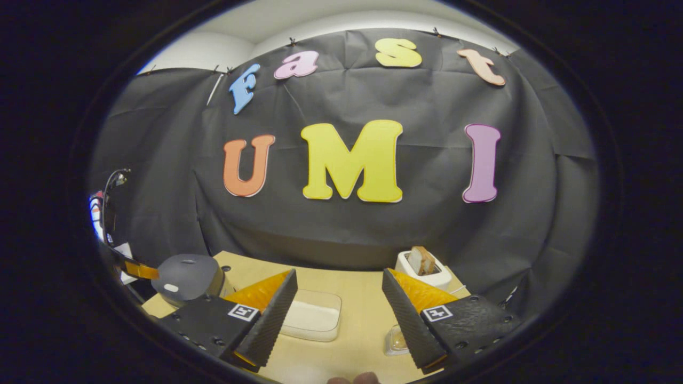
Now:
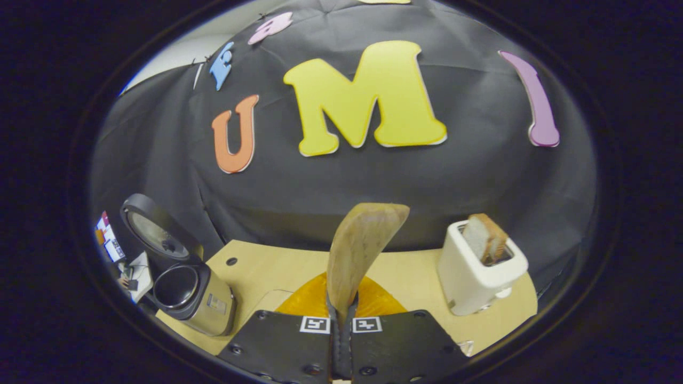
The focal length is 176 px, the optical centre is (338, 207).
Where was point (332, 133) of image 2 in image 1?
[329, 186]
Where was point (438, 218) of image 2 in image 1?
[393, 248]
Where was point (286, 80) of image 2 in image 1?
[302, 135]
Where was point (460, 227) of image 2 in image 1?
[406, 254]
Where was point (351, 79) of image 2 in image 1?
[350, 149]
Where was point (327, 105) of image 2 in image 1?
[329, 165]
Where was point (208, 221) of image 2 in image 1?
[200, 231]
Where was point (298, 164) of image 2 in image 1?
[300, 201]
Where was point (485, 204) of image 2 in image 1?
[426, 240]
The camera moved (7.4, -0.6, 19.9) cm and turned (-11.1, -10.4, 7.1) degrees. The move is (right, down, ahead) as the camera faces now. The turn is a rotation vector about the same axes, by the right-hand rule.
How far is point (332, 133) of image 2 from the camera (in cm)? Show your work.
Same point in image 1: (329, 186)
Lens distortion: too large to triangulate
Estimated depth ≈ 39.2 cm
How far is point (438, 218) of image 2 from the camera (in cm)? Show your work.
Same point in image 1: (393, 248)
Lens distortion: too large to triangulate
Estimated depth ≈ 39.4 cm
